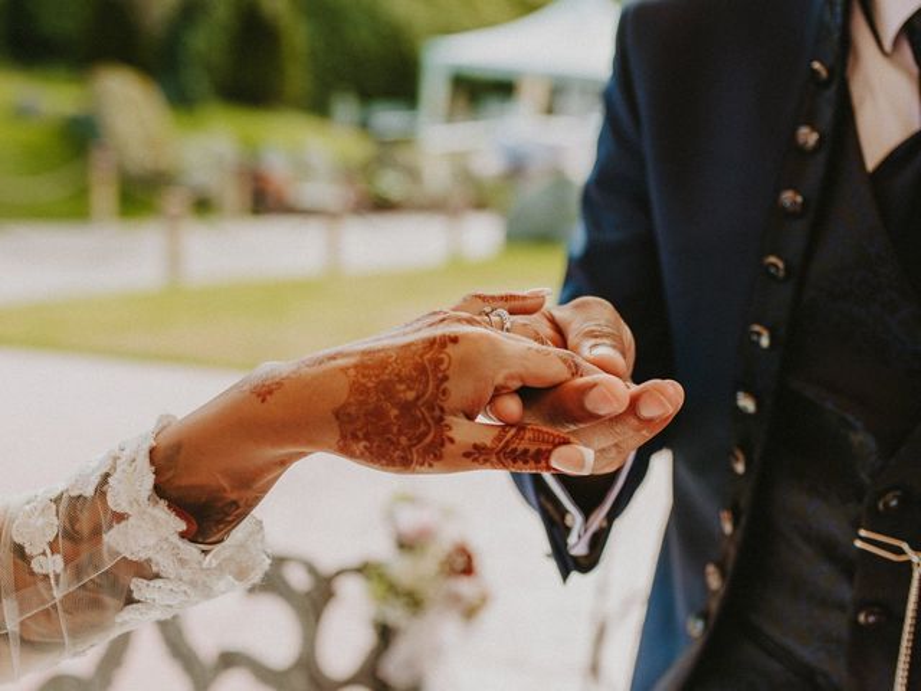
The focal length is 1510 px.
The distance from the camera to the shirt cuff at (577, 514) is 83.7 centimetres.
